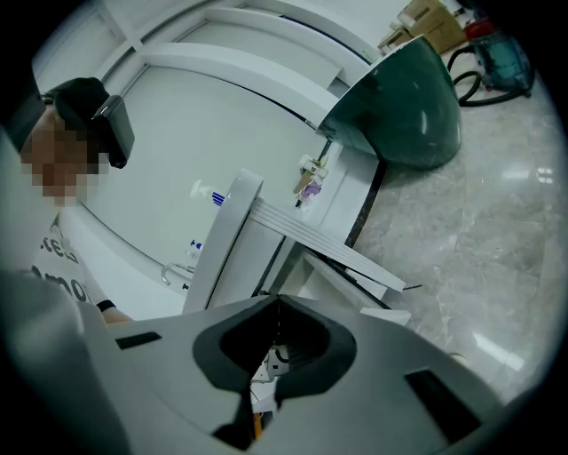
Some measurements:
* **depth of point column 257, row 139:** 861mm
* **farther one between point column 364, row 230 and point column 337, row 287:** point column 364, row 230
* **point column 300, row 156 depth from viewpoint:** 951mm
